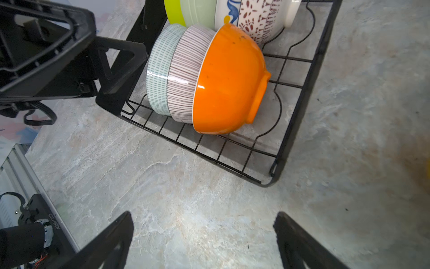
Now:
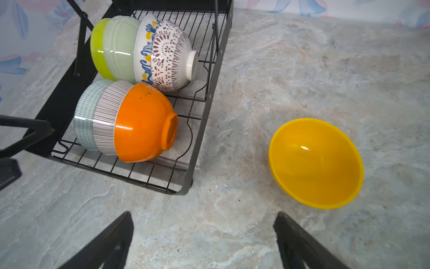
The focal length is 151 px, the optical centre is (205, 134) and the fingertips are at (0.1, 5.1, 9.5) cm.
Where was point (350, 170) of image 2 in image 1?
out of view
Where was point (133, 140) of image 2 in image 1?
[217, 104]
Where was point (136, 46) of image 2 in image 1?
out of view
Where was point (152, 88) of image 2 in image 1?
[243, 32]
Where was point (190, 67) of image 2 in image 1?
[297, 4]
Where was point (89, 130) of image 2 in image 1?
[161, 88]
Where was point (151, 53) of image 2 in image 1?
out of view
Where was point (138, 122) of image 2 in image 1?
[228, 78]
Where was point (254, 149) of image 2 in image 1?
[383, 139]
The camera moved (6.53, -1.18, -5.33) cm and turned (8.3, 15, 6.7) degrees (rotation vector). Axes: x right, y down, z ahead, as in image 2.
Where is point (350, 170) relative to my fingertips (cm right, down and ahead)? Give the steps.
Match in image 1: out of view, so can't triangulate
Estimated depth ≈ 19.9 cm
Right of the camera ≈ 19.2 cm
Down from the camera ≈ 4.5 cm
Offset = (right, down, depth) - fingertips = (19.2, 4.5, 19.9) - (0.1, 5.1, 9.5) = (19.1, -0.6, 10.4) cm
Between the fingers? no
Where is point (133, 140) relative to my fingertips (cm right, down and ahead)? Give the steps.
Match in image 1: (217, 104)
Lens distortion: small
Corrected for the turn = (217, 104) rotated by (-8.3, -15, -6.7) degrees = (175, 127)
Parallax in x = 175 - 133 = 42 px
Pixels from centre = 175 - 205 = -30 px
Depth = (focal length * move right - pixels from centre * move ahead) / parallax = (151 * 6.53 - (-30) * (-5.33)) / 42 = (986.03 - 159.9) / 42 = 826.13 / 42 = 19.7 cm
Right of the camera = (x - centre x) * depth / focal length = (133 - 205) * 19.7 / 151 = -9.4 cm
Down from the camera = (y - centre y) * depth / focal length = (140 - 134) * 19.7 / 151 = 0.8 cm
Offset = (right, down, depth) - fingertips = (-9.4, 0.8, 19.7) - (0.1, 5.1, 9.5) = (-9.5, -4.3, 10.2) cm
Between the fingers? no
